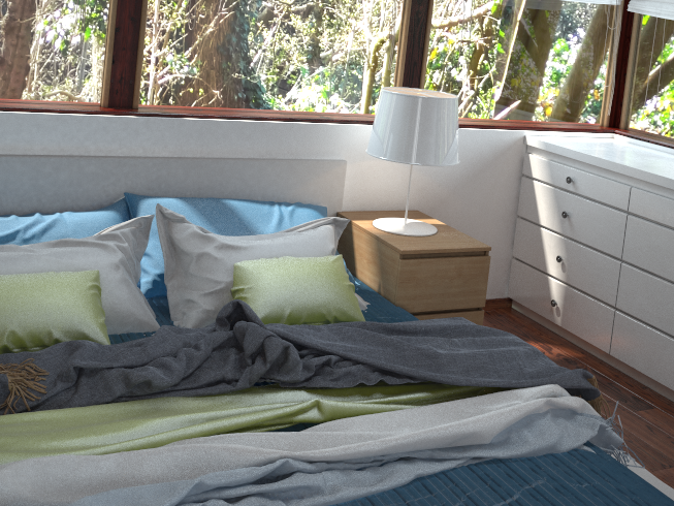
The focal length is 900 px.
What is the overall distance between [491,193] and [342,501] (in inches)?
98.3

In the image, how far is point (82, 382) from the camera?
250cm

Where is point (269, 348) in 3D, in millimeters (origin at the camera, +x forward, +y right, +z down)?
(2588, -181, 252)

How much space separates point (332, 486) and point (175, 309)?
1.17 meters

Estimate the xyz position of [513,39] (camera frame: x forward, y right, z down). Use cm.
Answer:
(443, 90, -106)

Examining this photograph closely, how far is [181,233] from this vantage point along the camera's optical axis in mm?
3314

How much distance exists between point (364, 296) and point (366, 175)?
27.3 inches

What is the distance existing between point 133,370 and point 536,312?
245cm

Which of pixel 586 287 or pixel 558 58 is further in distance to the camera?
pixel 558 58

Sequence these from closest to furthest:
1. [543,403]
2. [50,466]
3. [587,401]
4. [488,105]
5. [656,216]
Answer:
[50,466], [543,403], [587,401], [656,216], [488,105]

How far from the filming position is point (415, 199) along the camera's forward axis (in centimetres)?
429

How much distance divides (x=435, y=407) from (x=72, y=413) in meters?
0.96

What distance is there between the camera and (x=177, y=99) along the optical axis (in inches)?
149

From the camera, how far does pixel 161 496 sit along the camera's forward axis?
6.94 ft

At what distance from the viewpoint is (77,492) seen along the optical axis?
213 centimetres

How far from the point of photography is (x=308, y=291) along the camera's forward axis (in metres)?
3.21

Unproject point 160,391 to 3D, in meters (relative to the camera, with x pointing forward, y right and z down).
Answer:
(2.54, -0.46, 0.35)

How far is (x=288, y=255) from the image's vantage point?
133 inches

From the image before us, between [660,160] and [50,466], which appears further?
[660,160]

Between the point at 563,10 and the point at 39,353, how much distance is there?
3.12 metres

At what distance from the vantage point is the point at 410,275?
361 centimetres

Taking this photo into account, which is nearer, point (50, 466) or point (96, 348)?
point (50, 466)

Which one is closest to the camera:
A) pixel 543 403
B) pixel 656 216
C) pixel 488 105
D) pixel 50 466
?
pixel 50 466
